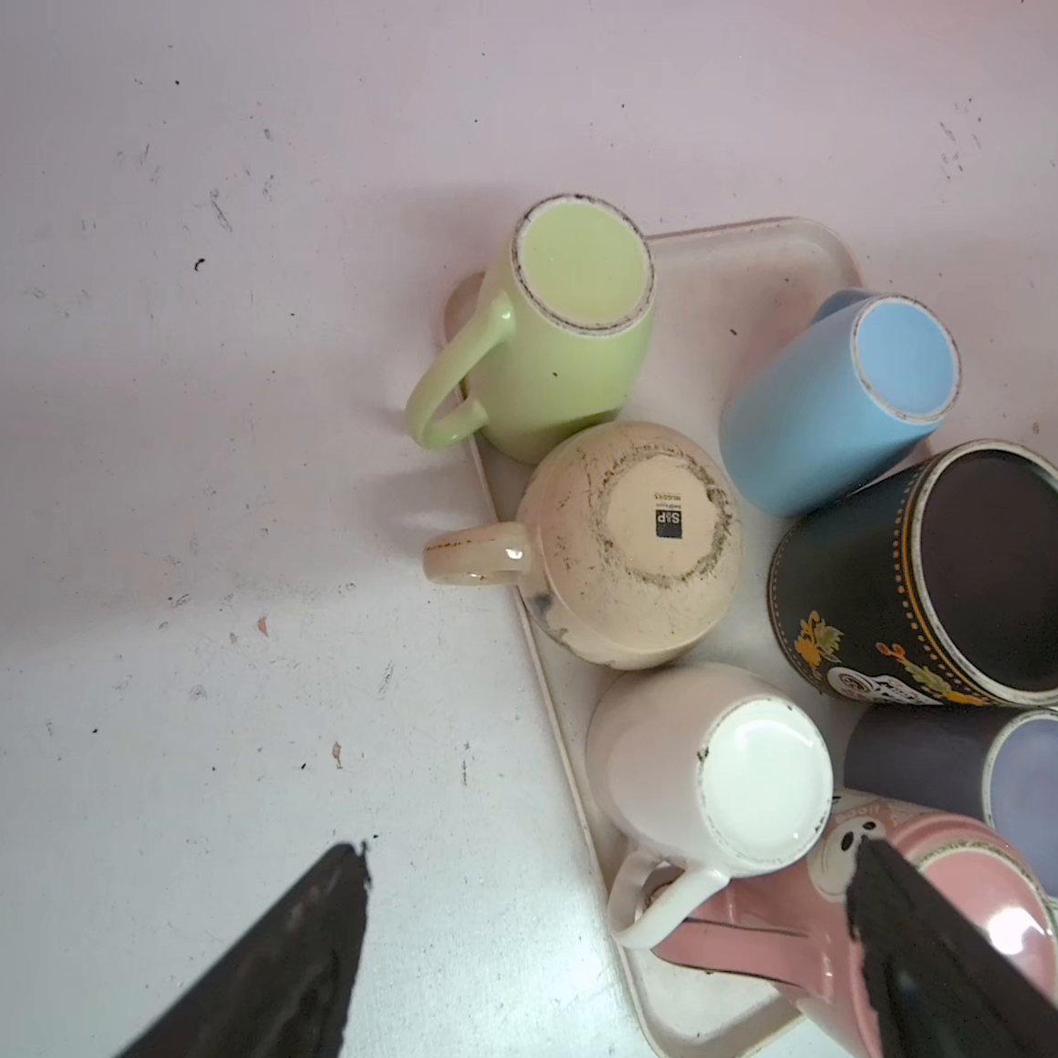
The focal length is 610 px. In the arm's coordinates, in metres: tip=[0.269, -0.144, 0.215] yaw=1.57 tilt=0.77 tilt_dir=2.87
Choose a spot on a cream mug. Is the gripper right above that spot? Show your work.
Cream mug: pixel (619, 550)
Spot straight below the gripper: (491, 774)
Error right in the picture ≈ 0.035 m
Error up in the picture ≈ 0.079 m
Picture right, in the arm's axes = (cos(yaw), sin(yaw)) = (cos(1.57), sin(1.57)) = (0.001, 1.000)
Picture up, in the arm's axes = (-sin(yaw), cos(yaw)) = (-1.000, 0.001)
Move = error right × picture right + error up × picture up = 0.035 × (0.001, 1.000) + 0.079 × (-1.000, 0.001) = (-0.079, 0.035) m
Target = tip + move = (0.269, -0.144) + (-0.079, 0.035) = (0.190, -0.109) m
Distance to move = √((-0.079)² + 0.035²) = 0.086 m
Lined up (within 0.02 m)? 0.086 ≥ 0.02, so no
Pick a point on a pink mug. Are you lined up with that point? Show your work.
Pink mug: pixel (770, 927)
Spot straight below the gripper: (491, 774)
Error right in the picture ≈ 0.094 m
Error up in the picture ≈ -0.046 m
Picture right, in the arm's axes = (cos(yaw), sin(yaw)) = (cos(1.57), sin(1.57)) = (0.001, 1.000)
Picture up, in the arm's axes = (-sin(yaw), cos(yaw)) = (-1.000, 0.001)
Move = error right × picture right + error up × picture up = 0.094 × (0.001, 1.000) + (-0.046) × (-1.000, 0.001) = (0.046, 0.094) m
Target = tip + move = (0.269, -0.144) + (0.046, 0.094) = (0.315, -0.050) m
Distance to move = √(0.046² + 0.094²) = 0.105 m
Lined up (within 0.02 m)? 0.105 ≥ 0.02, so no
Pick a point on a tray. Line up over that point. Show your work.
Tray: pixel (746, 278)
Spot straight below the gripper: (491, 774)
Error right in the picture ≈ 0.144 m
Error up in the picture ≈ 0.270 m
Picture right, in the arm's axes = (cos(yaw), sin(yaw)) = (cos(1.57), sin(1.57)) = (0.001, 1.000)
Picture up, in the arm's axes = (-sin(yaw), cos(yaw)) = (-1.000, 0.001)
Move = error right × picture right + error up × picture up = 0.144 × (0.001, 1.000) + 0.270 × (-1.000, 0.001) = (-0.270, 0.144) m
Target = tip + move = (0.269, -0.144) + (-0.270, 0.144) = (-0.001, 0.000) m
Distance to move = √((-0.270)² + 0.144²) = 0.306 m
Already lined up (within 0.02 m)? 0.306 ≥ 0.02, so no
